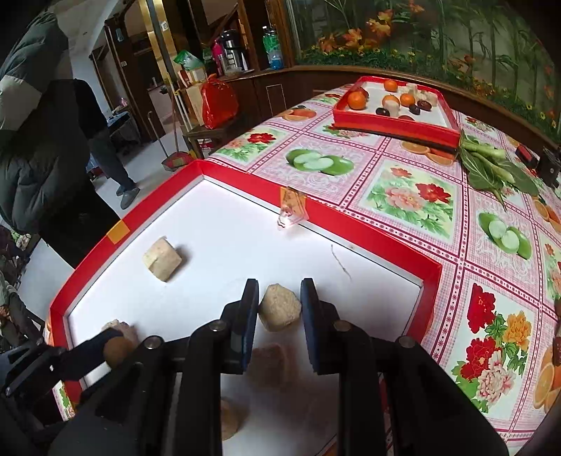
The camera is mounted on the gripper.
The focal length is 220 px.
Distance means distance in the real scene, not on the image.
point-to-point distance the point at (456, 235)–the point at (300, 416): 19 centimetres
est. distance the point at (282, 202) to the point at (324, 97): 37 centimetres
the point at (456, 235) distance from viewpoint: 15 centimetres
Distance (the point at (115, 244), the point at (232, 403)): 20 centimetres
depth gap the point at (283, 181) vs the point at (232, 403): 14 centimetres
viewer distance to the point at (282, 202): 16 centimetres
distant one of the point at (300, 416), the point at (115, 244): The point at (115, 244)
